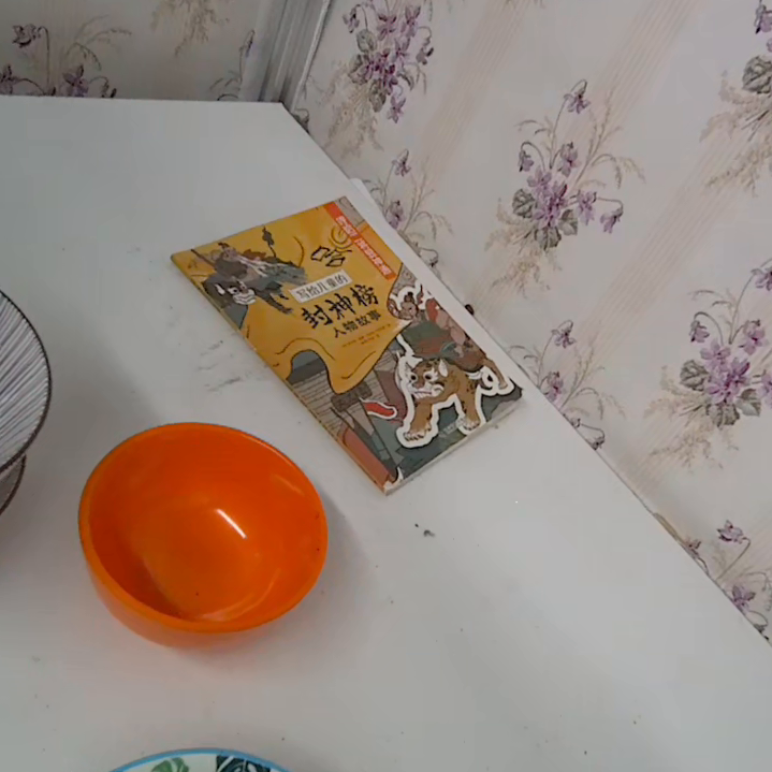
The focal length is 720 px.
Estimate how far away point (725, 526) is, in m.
0.608
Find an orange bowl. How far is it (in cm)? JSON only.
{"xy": [206, 536], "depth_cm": 38.4}
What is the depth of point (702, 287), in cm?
57.5
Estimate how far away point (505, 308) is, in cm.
68.4
